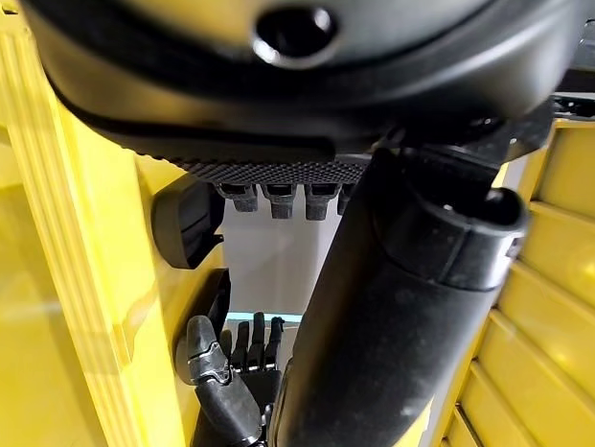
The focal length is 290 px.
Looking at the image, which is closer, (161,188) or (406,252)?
(406,252)

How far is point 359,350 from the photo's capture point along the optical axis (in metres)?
0.078

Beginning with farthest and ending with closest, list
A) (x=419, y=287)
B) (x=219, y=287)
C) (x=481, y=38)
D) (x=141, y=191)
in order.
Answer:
1. (x=219, y=287)
2. (x=141, y=191)
3. (x=419, y=287)
4. (x=481, y=38)

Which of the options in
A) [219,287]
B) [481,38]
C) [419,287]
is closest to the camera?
[481,38]

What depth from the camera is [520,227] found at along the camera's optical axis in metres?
0.059

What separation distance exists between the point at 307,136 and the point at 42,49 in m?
0.055

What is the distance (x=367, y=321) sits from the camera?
0.074 meters

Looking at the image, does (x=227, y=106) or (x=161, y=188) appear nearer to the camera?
(x=227, y=106)

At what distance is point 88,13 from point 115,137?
0.088 feet

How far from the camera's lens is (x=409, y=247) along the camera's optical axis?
0.064m

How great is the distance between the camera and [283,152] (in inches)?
2.59

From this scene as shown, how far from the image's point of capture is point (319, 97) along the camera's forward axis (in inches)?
2.15

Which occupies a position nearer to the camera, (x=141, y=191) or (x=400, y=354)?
(x=400, y=354)

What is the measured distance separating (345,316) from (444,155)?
0.045 meters

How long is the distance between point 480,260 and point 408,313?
2.1 centimetres

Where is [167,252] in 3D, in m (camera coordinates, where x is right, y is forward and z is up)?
(-0.195, 0.444, -0.045)

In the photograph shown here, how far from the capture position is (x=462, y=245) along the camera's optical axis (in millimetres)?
60

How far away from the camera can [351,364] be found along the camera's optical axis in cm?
8.0

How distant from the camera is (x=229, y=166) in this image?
0.086 m

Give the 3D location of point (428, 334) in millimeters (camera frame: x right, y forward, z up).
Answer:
(33, 72, -28)

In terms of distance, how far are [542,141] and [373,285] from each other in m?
0.048

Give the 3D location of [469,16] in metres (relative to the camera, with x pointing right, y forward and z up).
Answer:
(0.027, 0.045, 0.032)

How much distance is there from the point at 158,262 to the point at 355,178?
0.440m
